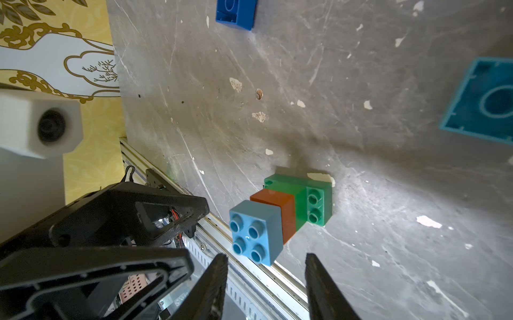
the light blue brick at (255, 218) aperture needed: 3.6 centimeters
the light blue brick at (255, 218) range from camera: 11.6 centimeters
